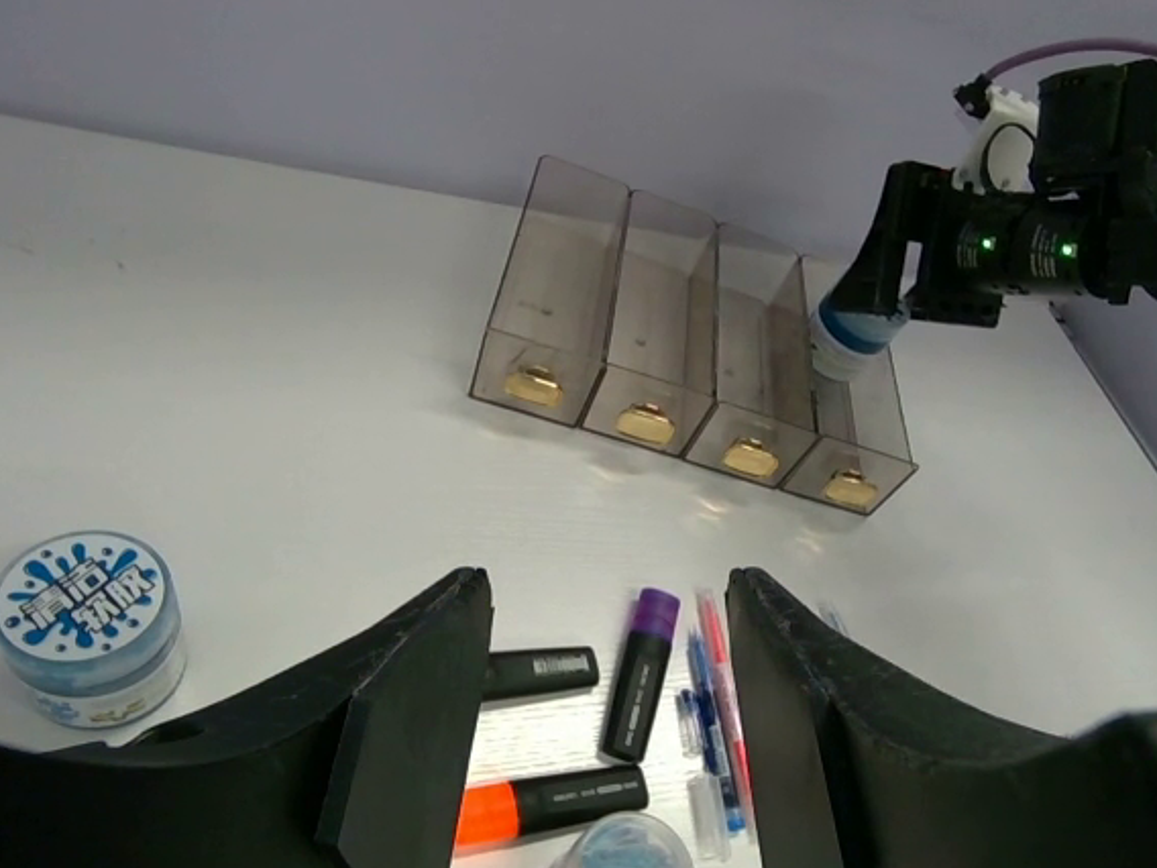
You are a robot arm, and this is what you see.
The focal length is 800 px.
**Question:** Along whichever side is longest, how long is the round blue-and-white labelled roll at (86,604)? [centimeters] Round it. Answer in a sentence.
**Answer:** The estimate for the length of the round blue-and-white labelled roll at (86,604) is 9 cm.

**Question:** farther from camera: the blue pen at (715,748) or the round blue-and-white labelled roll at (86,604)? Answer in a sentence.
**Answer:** Between the round blue-and-white labelled roll at (86,604) and the blue pen at (715,748), the one that lies farther from the camera is the blue pen.

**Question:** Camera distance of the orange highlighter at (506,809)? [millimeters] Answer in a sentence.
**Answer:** The estimated depth of the orange highlighter at (506,809) from the camera is 385 mm.

